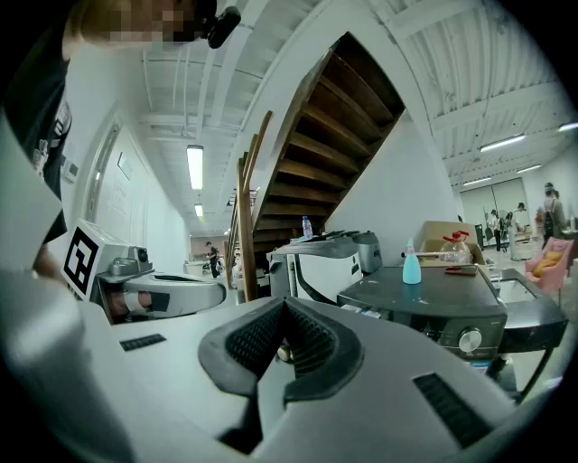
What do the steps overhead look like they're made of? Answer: They look like they're made of wood.
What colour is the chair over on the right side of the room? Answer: Pink
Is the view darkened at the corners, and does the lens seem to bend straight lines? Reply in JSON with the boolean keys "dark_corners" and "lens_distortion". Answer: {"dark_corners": true, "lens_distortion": true}
how far is the surface at (287, 228) from the wooden staircase located at (298, 153) in real life
Roughly is fine. Answer: Between the wooden staircase located at (298, 153) and the surface at (287, 228), the distance is 1.1 metres.
Would you say the wooden staircase located at (298, 153) or the surface at (373, 289) is farther from the camera? Answer: Between the surface at (373, 289) and the wooden staircase located at (298, 153), the one that lies farther from the camera is the wooden staircase located at (298, 153).
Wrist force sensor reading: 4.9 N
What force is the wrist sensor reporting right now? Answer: 4.9 N
